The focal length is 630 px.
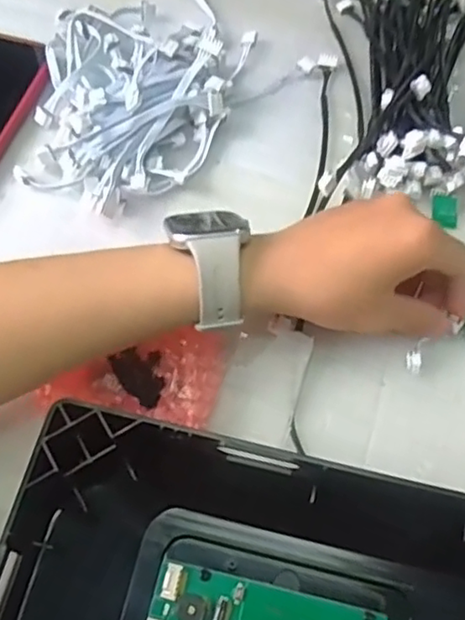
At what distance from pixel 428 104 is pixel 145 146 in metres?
0.196

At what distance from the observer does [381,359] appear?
0.371 m

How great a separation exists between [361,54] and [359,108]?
56 mm

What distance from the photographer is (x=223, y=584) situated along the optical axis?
31.0cm

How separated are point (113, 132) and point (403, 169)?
0.189m

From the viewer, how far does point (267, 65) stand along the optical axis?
47.1 cm

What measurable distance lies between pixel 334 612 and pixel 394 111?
30.7cm

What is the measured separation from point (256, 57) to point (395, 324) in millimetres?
238

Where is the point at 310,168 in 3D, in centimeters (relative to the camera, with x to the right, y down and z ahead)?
(5.3, -9.7, 43.2)

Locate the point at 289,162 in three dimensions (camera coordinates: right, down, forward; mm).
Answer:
(40, -102, 437)

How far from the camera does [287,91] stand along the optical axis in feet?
1.528

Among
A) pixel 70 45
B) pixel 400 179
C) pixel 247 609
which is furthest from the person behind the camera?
pixel 70 45

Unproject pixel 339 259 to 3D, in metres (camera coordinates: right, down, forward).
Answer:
(0.053, -0.025, 0.311)

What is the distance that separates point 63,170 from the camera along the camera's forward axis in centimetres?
41.4

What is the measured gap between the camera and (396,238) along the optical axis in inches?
12.41

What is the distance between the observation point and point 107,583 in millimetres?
311

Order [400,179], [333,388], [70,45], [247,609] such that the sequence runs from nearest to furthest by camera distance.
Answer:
[247,609] → [333,388] → [400,179] → [70,45]

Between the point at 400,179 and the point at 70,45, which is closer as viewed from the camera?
the point at 400,179

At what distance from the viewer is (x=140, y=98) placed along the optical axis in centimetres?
41.6

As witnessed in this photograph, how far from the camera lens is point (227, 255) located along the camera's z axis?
11.93 inches

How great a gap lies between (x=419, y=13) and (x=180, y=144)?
0.727 ft

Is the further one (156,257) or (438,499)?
(438,499)

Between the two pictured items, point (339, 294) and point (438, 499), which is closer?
point (339, 294)
